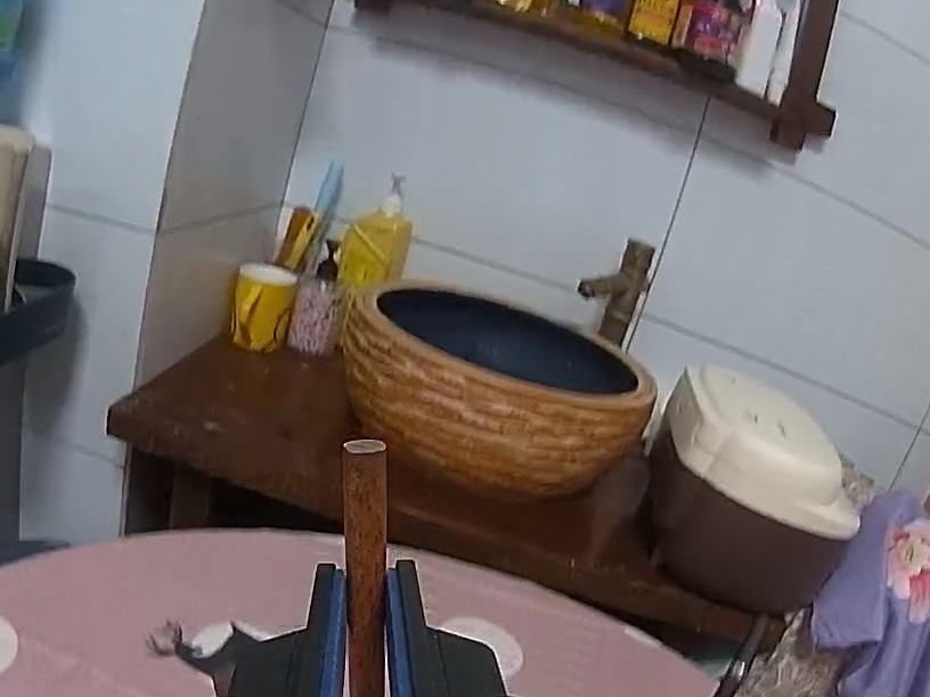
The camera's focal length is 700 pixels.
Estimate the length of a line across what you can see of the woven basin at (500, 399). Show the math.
Physical span ≈ 34.1 cm
Opposite edges: (343, 346), (636, 443)
Apparent span = √((636 - 343)² + (443 - 346)²) = 309 px
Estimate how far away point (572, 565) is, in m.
0.662
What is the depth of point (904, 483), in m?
0.998
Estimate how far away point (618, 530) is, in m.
0.746
